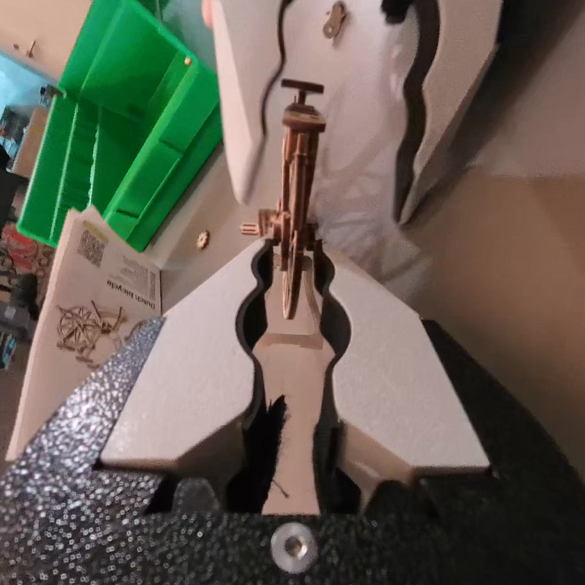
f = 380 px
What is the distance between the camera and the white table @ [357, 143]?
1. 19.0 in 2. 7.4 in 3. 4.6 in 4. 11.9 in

2. 7.4 in

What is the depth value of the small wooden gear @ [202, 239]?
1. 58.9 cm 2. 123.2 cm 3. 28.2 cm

3. 28.2 cm

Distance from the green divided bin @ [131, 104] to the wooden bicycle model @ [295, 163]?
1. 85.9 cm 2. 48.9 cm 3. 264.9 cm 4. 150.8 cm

2. 48.9 cm

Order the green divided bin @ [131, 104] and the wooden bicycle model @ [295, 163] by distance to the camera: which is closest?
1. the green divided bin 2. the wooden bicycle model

2. the wooden bicycle model

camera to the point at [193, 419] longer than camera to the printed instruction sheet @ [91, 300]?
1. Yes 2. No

2. No

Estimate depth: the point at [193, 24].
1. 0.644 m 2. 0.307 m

2. 0.307 m

